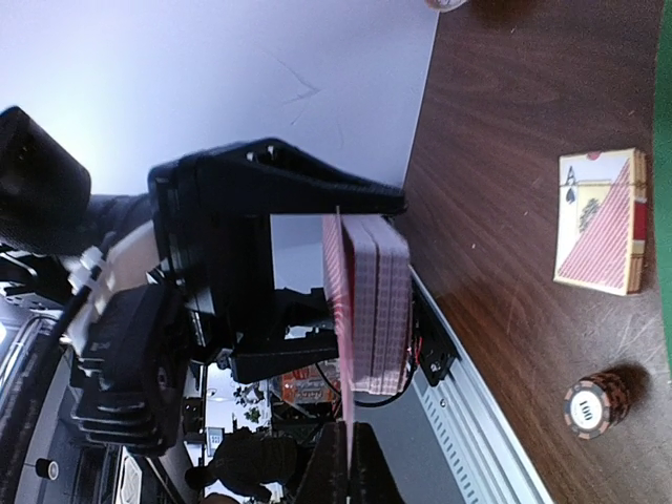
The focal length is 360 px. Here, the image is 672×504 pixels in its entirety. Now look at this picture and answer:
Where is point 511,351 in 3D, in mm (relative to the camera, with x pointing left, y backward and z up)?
(-159, -297, -94)

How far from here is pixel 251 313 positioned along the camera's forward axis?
18.6 centimetres

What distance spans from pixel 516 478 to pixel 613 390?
159 millimetres

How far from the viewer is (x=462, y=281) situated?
1.258 feet

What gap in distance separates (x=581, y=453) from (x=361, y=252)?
0.830 ft

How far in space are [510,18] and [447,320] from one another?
0.345 m

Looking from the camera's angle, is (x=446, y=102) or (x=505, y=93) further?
(x=446, y=102)

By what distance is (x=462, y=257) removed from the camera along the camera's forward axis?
384 mm

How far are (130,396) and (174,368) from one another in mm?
31

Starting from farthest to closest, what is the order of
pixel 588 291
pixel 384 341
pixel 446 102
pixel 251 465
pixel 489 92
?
pixel 251 465, pixel 446 102, pixel 489 92, pixel 588 291, pixel 384 341

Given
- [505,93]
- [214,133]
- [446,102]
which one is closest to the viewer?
[505,93]

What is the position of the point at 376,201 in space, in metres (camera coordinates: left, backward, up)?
(-0.013, -0.135, 0.018)

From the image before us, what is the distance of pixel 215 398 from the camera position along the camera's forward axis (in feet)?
11.664

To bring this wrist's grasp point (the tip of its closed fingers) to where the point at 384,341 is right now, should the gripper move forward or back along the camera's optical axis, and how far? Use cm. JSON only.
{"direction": "forward", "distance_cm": 2.5}

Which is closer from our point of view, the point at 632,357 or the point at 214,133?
the point at 632,357

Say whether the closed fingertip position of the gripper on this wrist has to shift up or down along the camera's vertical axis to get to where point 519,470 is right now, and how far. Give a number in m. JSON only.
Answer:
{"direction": "down", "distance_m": 0.152}

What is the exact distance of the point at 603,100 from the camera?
0.193m

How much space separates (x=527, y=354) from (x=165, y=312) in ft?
0.948

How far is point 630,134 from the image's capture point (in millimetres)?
174

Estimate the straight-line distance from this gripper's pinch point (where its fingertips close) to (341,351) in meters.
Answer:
0.040

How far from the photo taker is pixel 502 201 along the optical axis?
31.8 cm

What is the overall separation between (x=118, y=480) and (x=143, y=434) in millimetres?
4881

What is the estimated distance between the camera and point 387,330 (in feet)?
0.379

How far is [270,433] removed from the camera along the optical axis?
110.42 inches

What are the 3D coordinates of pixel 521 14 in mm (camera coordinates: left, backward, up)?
(-173, -259, 226)

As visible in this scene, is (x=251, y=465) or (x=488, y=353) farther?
(x=251, y=465)

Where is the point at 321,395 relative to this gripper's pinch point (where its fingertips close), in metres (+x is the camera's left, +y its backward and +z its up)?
(0.049, -0.740, -0.306)
